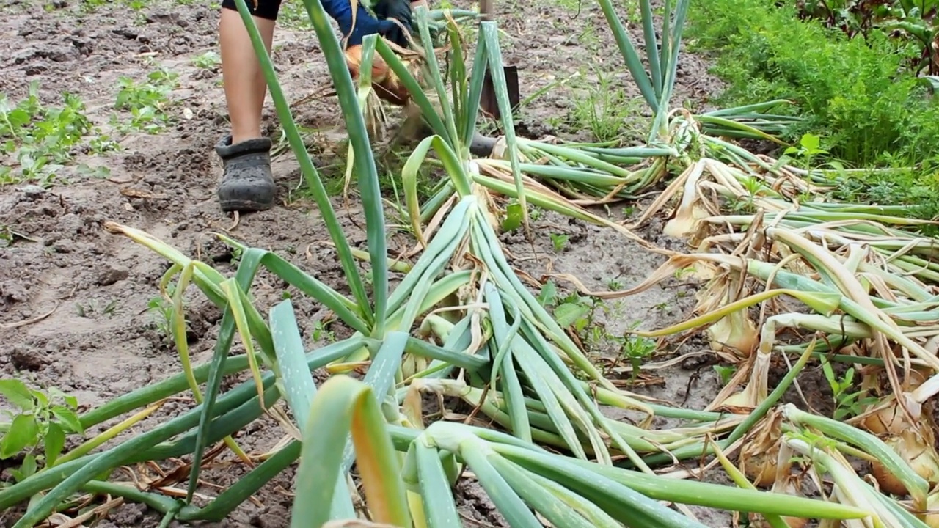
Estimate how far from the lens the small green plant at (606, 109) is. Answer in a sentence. The distance between the lens and the small green plant at (606, 109) is 78.8 in.
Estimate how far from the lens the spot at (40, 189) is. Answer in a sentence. The distance between the lens and the spot at (40, 189) is 70.4 in.
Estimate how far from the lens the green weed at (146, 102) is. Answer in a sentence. The distance between the lens and the green weed at (146, 102) is 84.3 in.
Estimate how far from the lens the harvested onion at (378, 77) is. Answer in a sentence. The distance between the lens and the harvested onion at (378, 77) is 66.4 in.
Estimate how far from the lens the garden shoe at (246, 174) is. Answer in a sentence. The distance between the lens and the garden shoe at (246, 174) is 68.8 in.
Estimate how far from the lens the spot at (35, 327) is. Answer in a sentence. The distance between the lens and the spot at (35, 327) is 58.3 in.
